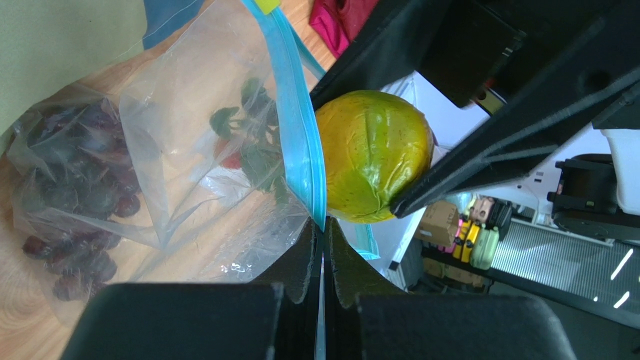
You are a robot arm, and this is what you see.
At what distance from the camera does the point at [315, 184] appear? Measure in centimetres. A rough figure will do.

around 12 centimetres

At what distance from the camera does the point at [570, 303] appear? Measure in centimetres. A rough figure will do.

around 347 centimetres

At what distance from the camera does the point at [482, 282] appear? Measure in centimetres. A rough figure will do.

around 392 centimetres

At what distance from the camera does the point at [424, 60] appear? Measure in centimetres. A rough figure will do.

around 18 centimetres

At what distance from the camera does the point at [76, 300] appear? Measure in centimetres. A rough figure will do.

around 28 centimetres

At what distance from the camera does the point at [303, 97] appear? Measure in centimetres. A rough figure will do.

around 13 centimetres

